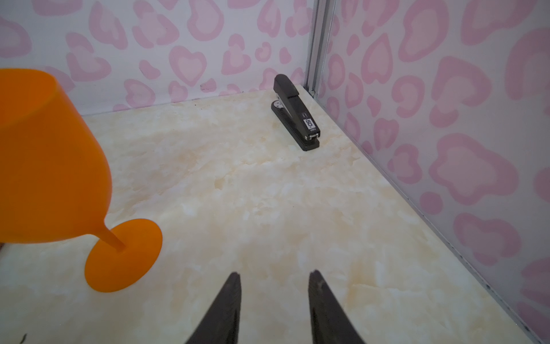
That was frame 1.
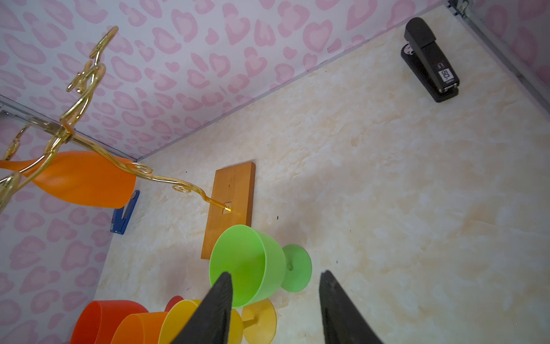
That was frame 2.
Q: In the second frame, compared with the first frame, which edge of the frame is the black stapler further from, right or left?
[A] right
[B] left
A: B
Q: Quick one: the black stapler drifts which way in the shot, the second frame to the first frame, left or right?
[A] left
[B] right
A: A
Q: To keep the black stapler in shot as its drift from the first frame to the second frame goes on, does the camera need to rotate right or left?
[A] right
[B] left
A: A
